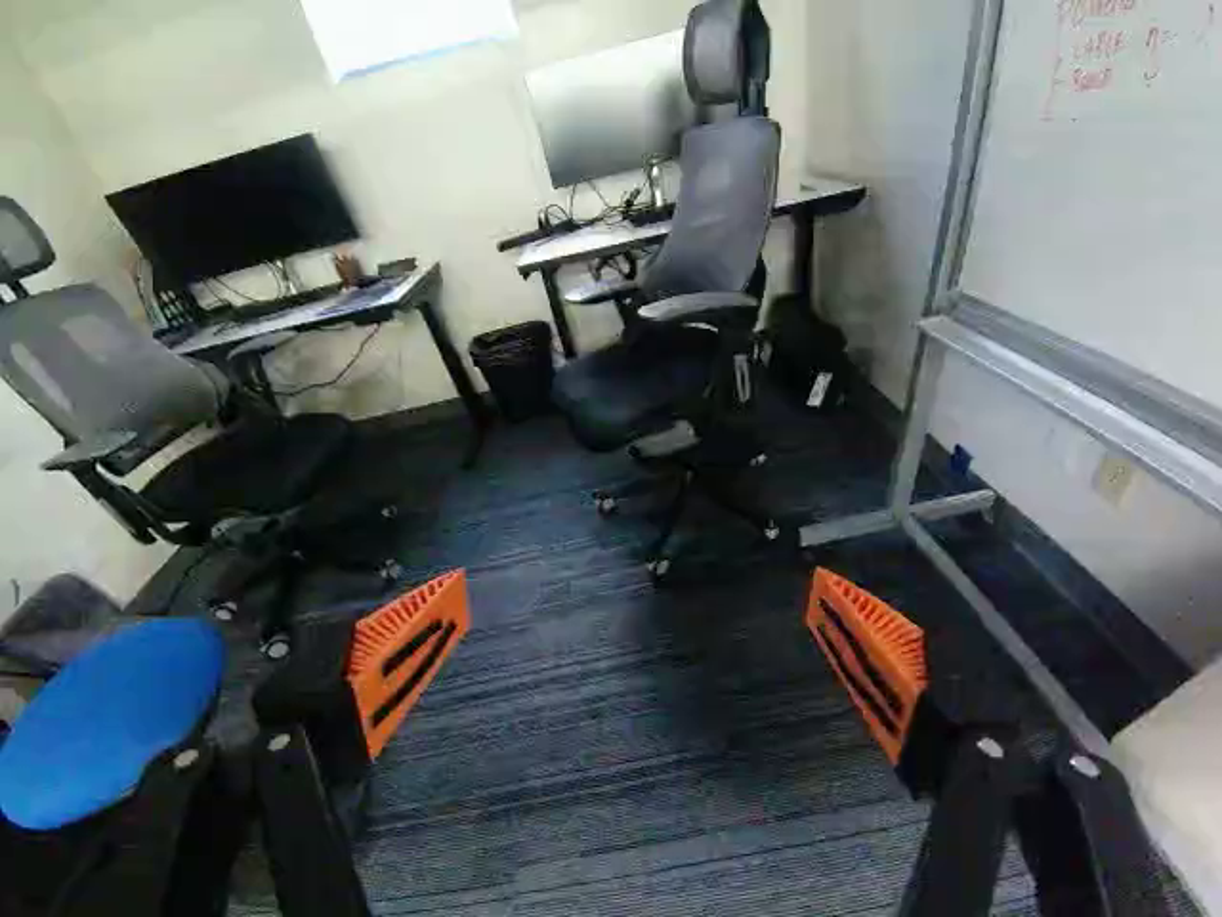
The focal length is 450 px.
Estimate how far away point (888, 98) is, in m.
1.363
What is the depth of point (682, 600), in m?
1.281
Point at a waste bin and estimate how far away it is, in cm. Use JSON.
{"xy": [510, 354], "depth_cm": 209.4}
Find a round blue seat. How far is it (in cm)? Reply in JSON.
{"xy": [138, 692], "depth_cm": 67.0}
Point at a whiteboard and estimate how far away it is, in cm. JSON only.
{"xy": [1096, 211], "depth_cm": 56.9}
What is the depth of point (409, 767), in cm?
106.6
